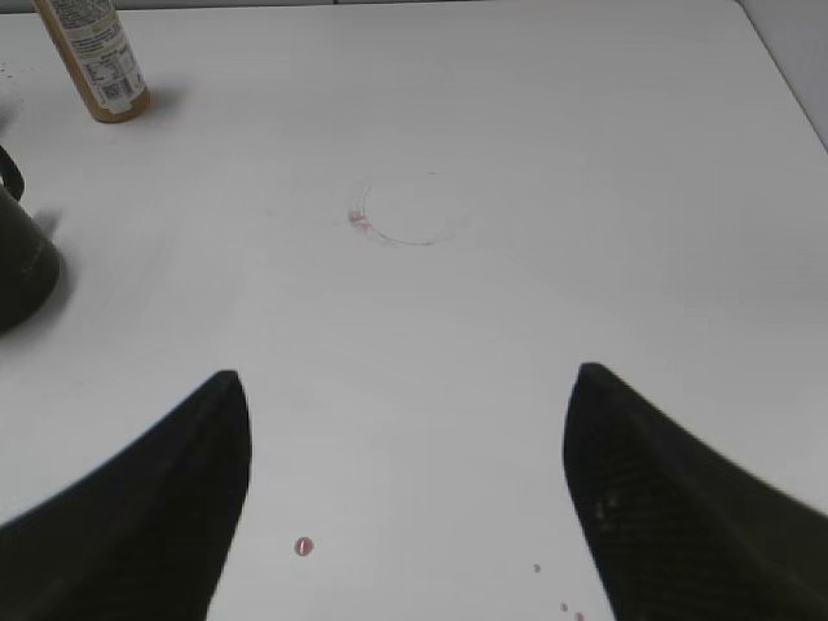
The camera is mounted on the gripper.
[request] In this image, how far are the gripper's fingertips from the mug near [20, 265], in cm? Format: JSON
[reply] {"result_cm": 35.0}
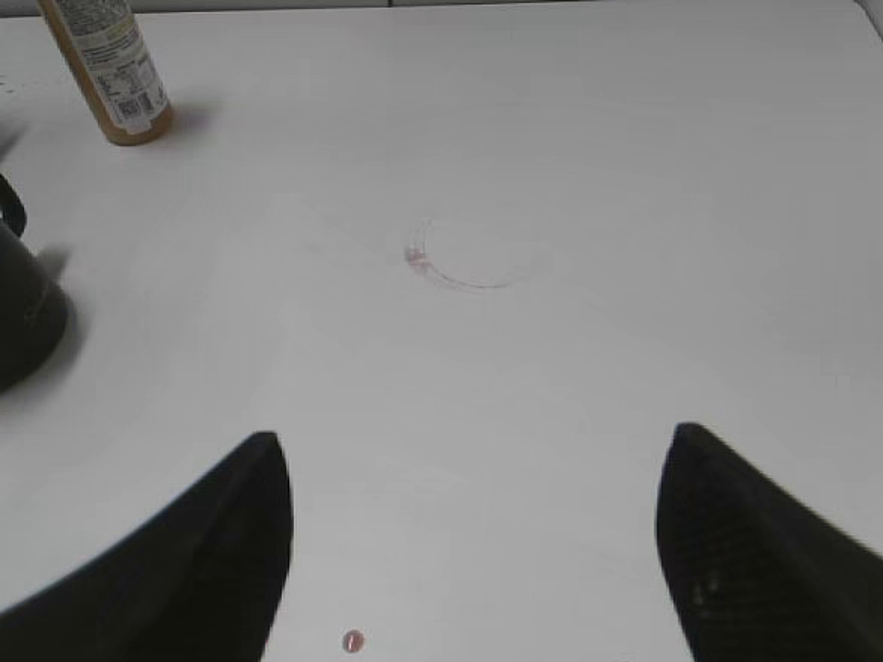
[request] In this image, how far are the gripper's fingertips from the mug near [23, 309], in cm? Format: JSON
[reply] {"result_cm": 34.9}
